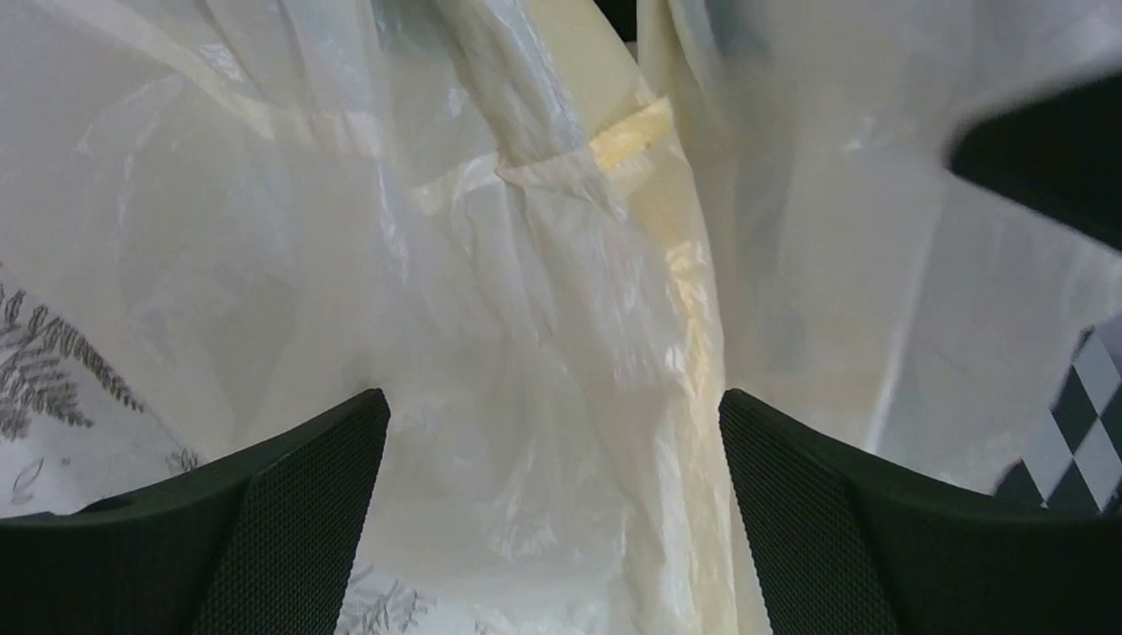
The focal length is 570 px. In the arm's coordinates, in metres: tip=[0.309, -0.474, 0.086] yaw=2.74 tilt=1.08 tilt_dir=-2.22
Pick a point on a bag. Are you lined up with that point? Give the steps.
Bag: pixel (324, 214)
Going straight down, the gripper lands at: (513, 397)
Error right in the picture: about -0.059 m
Error up in the picture: about 0.049 m
Picture right, in the arm's axes = (cos(yaw), sin(yaw)) = (cos(2.74), sin(2.74)) = (-0.920, 0.391)
Picture up, in the arm's axes = (-sin(yaw), cos(yaw)) = (-0.391, -0.920)
Move = error right * picture right + error up * picture up = -0.059 * (-0.920, 0.391) + 0.049 * (-0.391, -0.920) = (0.035, -0.068) m
Goal = tip + move = (0.309, -0.474) + (0.035, -0.068) = (0.344, -0.542) m
Length of the move = sqrt(0.035^2 + (-0.068)^2) = 0.076 m
Lined up (within 0.02 m)? 0.076 >= 0.02, so no
